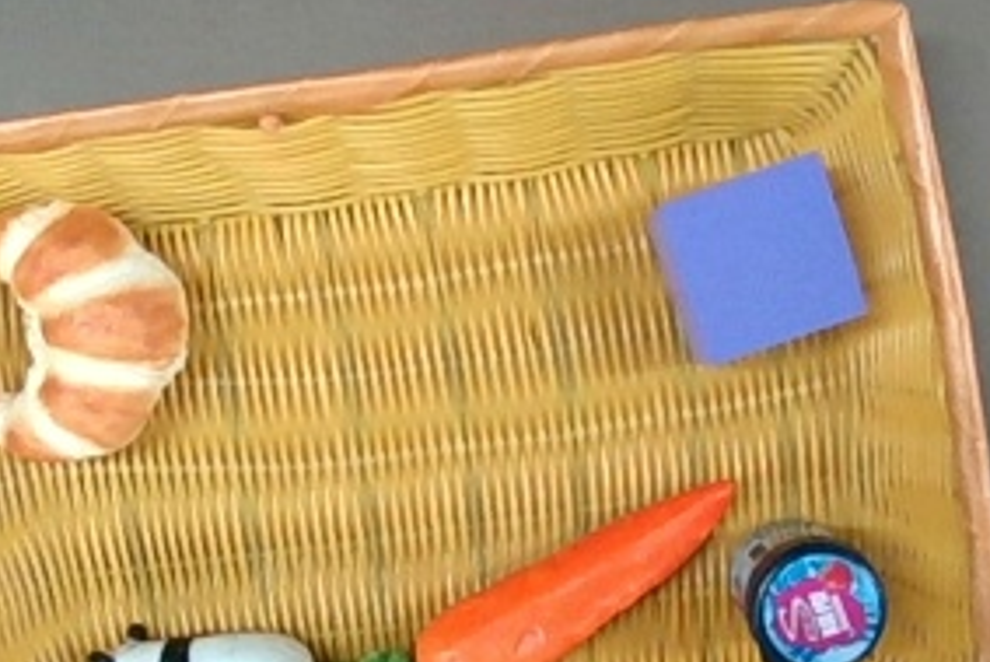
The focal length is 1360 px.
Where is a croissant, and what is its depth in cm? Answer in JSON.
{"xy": [106, 302], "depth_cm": 49.8}
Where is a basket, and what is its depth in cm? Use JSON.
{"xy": [439, 380], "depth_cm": 55.0}
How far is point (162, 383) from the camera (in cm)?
52.1
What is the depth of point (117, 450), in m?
0.53
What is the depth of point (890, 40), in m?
0.48
